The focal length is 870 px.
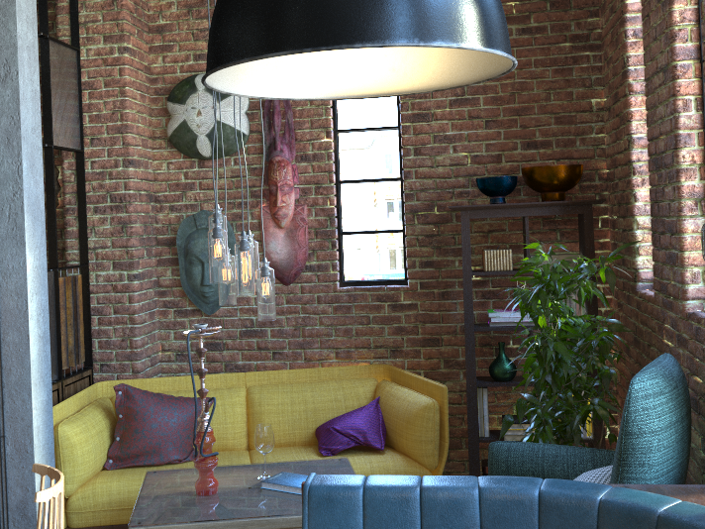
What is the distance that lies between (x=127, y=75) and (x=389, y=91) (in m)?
3.57

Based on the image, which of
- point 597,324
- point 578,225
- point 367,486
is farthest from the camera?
point 578,225

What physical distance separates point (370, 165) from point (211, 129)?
38.7 inches

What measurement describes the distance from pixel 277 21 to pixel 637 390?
1.99 meters

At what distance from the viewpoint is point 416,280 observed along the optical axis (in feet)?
16.9

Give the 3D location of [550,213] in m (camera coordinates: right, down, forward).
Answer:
(1.05, -0.27, 4.70)

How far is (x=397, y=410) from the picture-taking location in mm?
4674

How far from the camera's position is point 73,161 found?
499 centimetres

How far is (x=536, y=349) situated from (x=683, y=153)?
1.03 m

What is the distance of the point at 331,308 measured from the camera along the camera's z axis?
5.22 m

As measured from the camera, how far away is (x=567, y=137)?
501 centimetres

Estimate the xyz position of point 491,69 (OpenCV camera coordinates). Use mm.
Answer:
(247, -347, 1554)

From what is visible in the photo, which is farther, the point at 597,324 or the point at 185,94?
the point at 185,94

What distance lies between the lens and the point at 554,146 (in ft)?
16.5

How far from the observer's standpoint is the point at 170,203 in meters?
5.32

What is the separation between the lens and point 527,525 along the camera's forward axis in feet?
8.43

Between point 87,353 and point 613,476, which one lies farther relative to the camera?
point 87,353

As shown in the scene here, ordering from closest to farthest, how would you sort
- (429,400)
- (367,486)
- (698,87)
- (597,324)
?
(367,486) < (698,87) < (597,324) < (429,400)

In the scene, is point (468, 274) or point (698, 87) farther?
point (468, 274)

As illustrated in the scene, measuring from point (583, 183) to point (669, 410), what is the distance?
2354mm

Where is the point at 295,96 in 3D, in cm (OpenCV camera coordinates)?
(-11, -33, 170)

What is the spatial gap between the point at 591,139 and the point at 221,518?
2.98 m

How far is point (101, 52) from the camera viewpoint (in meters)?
4.93
